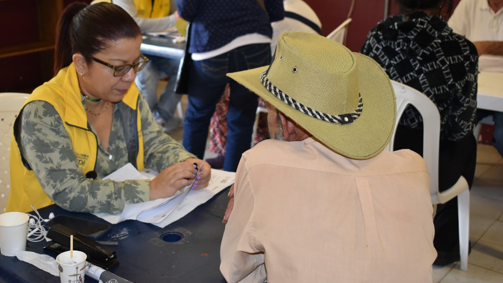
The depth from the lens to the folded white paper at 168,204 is 1.65 m.
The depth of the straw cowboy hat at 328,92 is 1.32 m.
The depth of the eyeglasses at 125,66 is 1.75 m.
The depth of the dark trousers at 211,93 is 2.66 m.
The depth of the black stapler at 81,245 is 1.42 m.
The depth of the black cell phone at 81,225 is 1.54 m.
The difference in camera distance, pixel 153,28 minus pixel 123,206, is 1.67 m.
